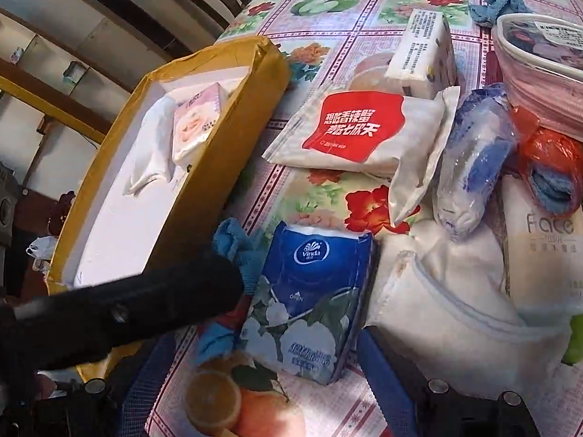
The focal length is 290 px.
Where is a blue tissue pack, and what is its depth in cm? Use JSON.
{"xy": [303, 320], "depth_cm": 12.7}
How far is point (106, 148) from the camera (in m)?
0.31
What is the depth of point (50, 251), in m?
1.54
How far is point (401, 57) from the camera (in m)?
0.10
